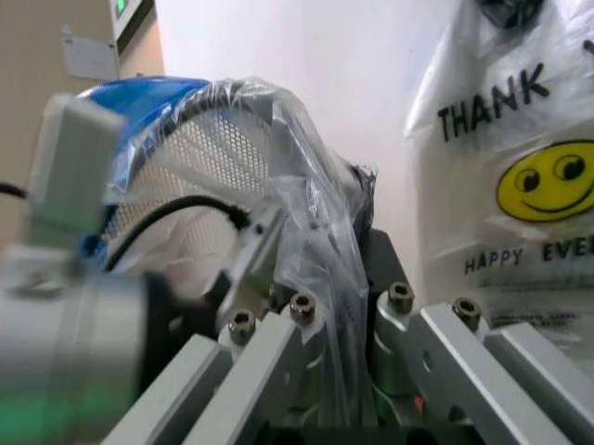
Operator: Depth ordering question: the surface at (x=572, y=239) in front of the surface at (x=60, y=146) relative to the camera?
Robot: no
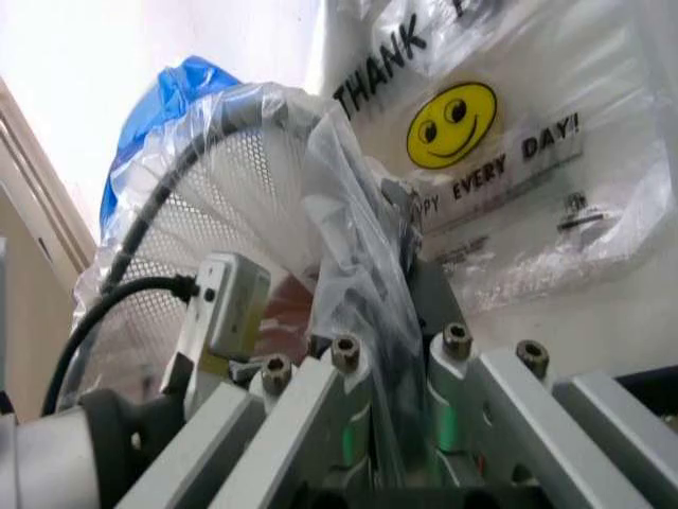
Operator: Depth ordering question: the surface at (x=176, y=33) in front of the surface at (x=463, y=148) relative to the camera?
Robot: no
